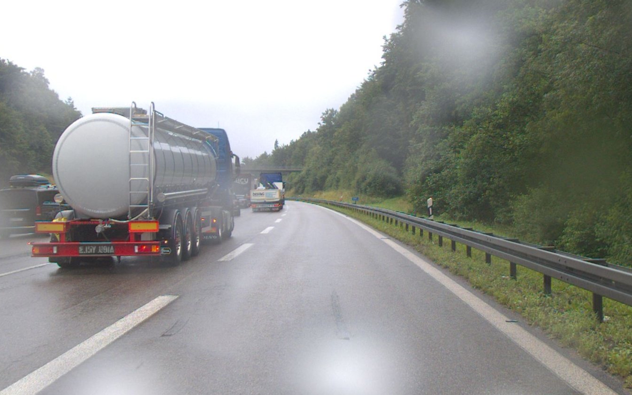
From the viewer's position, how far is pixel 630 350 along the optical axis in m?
6.96

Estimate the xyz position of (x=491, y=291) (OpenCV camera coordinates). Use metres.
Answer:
(2.63, 1.35, 11.30)

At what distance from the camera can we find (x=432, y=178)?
153 feet

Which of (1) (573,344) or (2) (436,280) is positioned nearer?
(1) (573,344)

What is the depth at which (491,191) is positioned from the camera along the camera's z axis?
37521mm

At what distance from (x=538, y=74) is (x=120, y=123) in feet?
59.1

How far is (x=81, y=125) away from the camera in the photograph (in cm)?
1471

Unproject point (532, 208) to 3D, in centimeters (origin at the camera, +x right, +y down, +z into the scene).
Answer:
(852, 42, 2967)

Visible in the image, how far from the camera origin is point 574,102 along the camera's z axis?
69.9ft

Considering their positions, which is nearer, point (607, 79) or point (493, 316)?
point (493, 316)

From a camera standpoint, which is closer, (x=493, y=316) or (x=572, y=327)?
(x=572, y=327)

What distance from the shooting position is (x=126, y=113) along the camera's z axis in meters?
15.4

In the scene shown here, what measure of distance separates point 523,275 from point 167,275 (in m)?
6.57

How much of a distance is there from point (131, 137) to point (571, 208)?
17.8m

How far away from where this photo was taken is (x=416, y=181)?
55.3 meters

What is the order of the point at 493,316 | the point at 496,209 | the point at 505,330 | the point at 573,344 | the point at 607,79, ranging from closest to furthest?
the point at 573,344 < the point at 505,330 < the point at 493,316 < the point at 607,79 < the point at 496,209

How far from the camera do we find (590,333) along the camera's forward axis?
24.9 ft

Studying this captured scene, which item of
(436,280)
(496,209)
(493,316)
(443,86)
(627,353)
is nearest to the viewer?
(627,353)

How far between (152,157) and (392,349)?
8.61m

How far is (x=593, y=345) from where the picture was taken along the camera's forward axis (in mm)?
7024

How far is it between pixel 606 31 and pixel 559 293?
12318mm

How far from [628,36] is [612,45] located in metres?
0.67

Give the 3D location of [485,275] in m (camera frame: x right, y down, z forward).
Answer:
(2.82, 1.23, 12.52)
